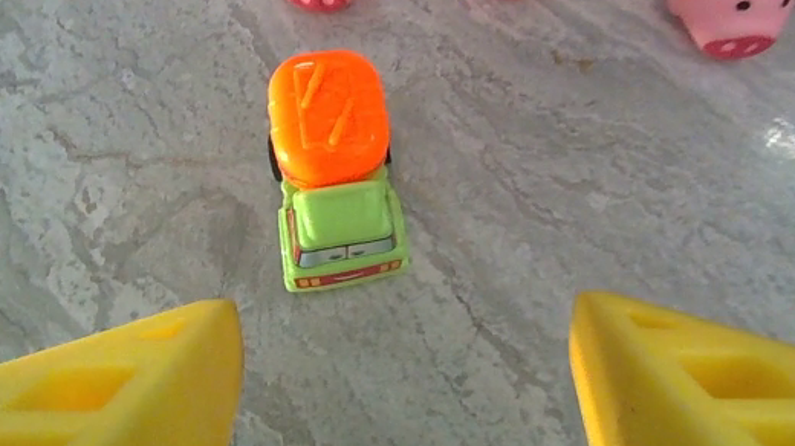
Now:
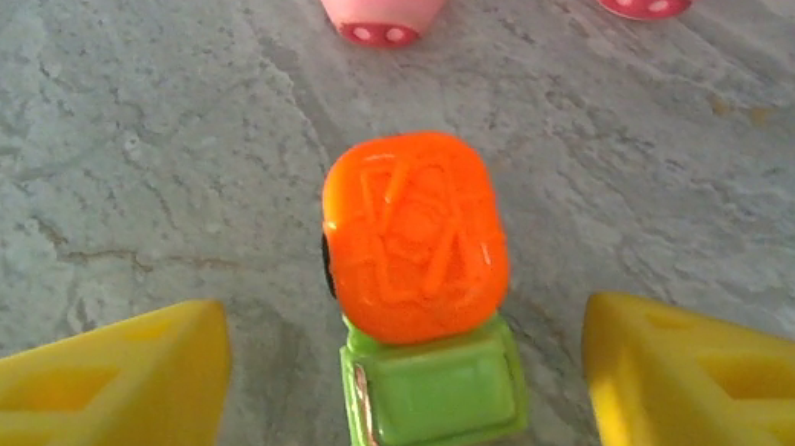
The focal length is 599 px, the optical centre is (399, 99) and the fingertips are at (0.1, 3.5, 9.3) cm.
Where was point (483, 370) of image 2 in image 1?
[368, 200]
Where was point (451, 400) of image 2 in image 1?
[346, 218]
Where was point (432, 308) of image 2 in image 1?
[334, 154]
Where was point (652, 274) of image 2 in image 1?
[504, 170]
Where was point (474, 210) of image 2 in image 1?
[366, 96]
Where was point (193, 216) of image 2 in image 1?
[173, 129]
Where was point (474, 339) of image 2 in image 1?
[363, 181]
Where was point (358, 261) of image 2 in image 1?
[288, 125]
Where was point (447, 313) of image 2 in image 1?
[344, 159]
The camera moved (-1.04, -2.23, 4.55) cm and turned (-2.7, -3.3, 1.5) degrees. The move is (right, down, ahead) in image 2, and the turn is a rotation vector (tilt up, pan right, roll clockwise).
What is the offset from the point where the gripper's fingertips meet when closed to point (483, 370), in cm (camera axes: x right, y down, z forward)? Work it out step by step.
Same point in image 1: (368, 200)
Lens distortion: small
Corrected for the turn = (368, 200) rotated by (2.7, 3.3, -1.5) degrees = (405, 171)
Disparity in y = 171 - 370 = -199 px
Pixels from centre = 171 - 99 = 72 px
Depth = (focal length * move down - pixels from centre * move ahead) / disparity = (599 * (-2.23) - 72 * 4.55) / (-199) = (-1335.77 - 327.6) / (-199) = -1663.37 / (-199) = 8.4 cm
Right of the camera = (x - centre x) * depth / focal length = (483 - 399) * 8.4 / 599 = 1.2 cm
Down from the camera = (y - centre y) * depth / focal length = (370 - 99) * 8.4 / 599 = 3.8 cm
From the fingertips = (right, down, depth) - fingertips = (1.2, 3.8, 8.4) - (0.1, 3.5, 9.3) = (1.1, 0.3, -0.9) cm
Would closing now pinch that exact spot? yes
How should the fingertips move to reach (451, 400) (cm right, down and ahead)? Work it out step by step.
Same point in image 1: (346, 218)
Lens distortion: small
Corrected for the turn = (346, 218) rotated by (2.7, 3.3, -1.5) degrees = (384, 189)
Disparity in y = 189 - 400 = -211 px
Pixels from centre = 189 - 99 = 90 px
Depth = (focal length * move down - pixels from centre * move ahead) / disparity = (599 * (-2.23) - 90 * 4.55) / (-211) = (-1335.77 - 409.5) / (-211) = -1745.27 / (-211) = 8.3 cm
Right of the camera = (x - centre x) * depth / focal length = (451 - 399) * 8.3 / 599 = 0.7 cm
Down from the camera = (y - centre y) * depth / focal length = (400 - 99) * 8.3 / 599 = 4.2 cm
From the fingertips = (right, down, depth) - fingertips = (0.7, 4.2, 8.3) - (0.1, 3.5, 9.3) = (0.6, 0.7, -1.0) cm
Would closing now pinch that exact spot? yes
